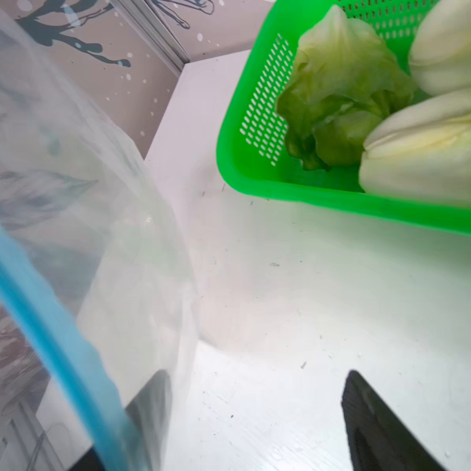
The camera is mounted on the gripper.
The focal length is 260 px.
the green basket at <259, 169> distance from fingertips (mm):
261
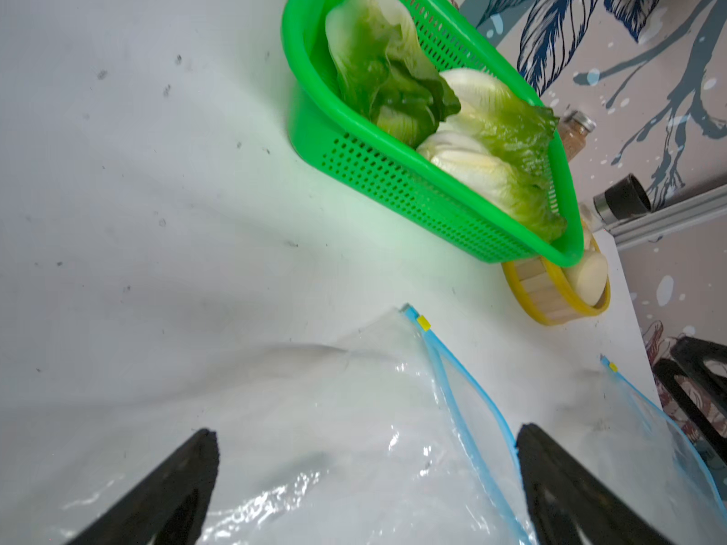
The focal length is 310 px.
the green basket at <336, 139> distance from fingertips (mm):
214
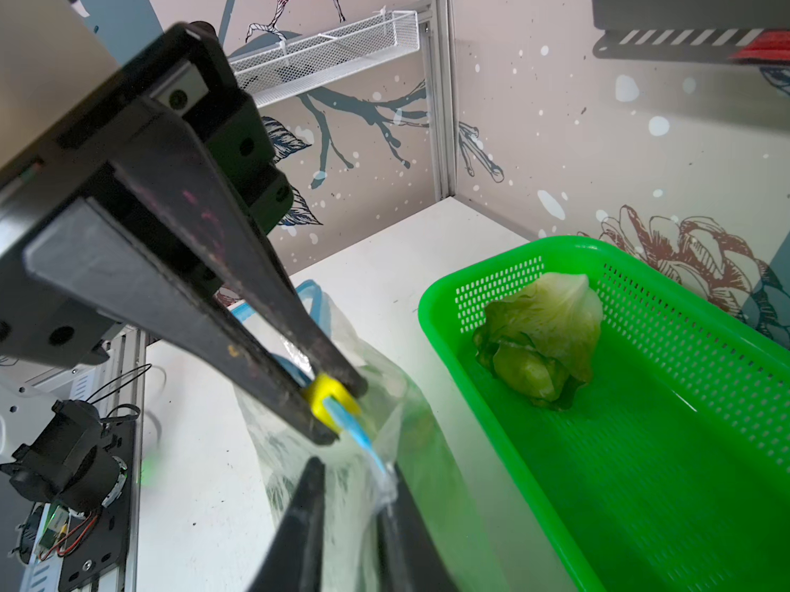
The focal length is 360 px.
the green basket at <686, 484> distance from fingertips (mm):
428
